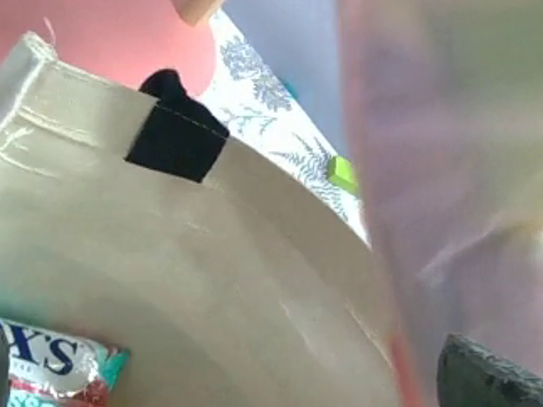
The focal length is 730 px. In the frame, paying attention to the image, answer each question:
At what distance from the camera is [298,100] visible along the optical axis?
2.532 feet

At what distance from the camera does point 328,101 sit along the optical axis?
0.756 m

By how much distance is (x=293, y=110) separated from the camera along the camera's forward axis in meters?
0.720

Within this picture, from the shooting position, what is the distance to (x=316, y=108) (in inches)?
30.20

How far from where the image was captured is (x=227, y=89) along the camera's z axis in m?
0.674

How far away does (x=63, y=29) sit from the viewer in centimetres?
54.2

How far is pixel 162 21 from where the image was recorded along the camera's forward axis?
2.019ft

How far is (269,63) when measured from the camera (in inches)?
30.13
